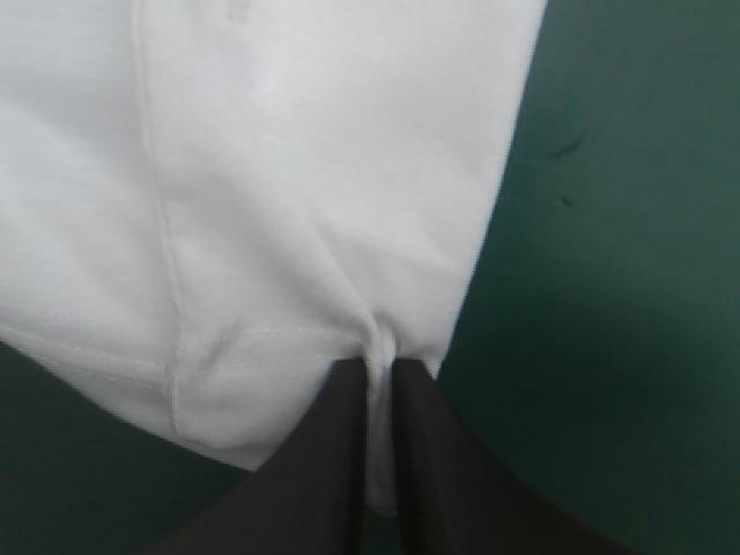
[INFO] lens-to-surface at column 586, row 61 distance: 11 cm
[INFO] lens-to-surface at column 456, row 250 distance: 11 cm
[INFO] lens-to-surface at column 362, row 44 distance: 11 cm
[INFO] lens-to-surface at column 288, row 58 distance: 11 cm
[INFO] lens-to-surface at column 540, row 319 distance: 12 cm
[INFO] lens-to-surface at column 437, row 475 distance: 8 cm
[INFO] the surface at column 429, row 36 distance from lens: 11 cm
